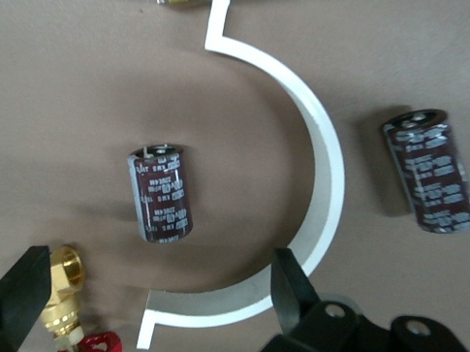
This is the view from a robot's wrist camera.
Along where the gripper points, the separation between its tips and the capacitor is 3 cm.
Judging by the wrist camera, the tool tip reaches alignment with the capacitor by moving up.
